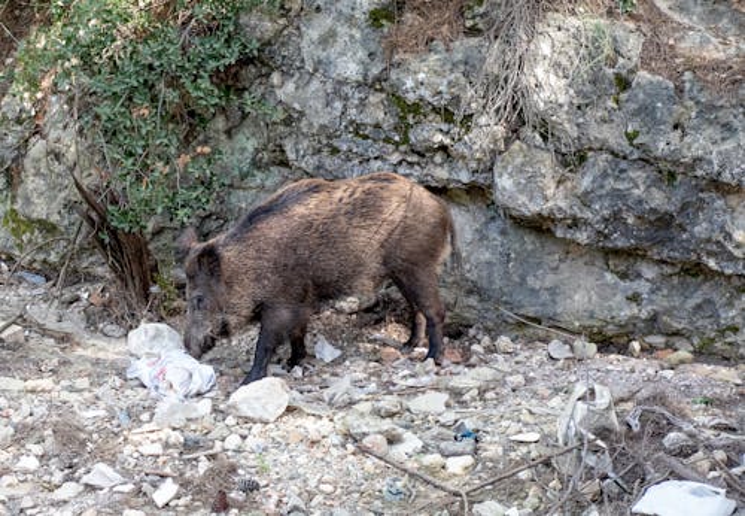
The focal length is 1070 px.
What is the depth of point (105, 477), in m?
5.094
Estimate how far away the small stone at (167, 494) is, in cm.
498.0
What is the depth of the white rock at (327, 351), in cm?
727.3
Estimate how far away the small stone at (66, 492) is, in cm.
501.8
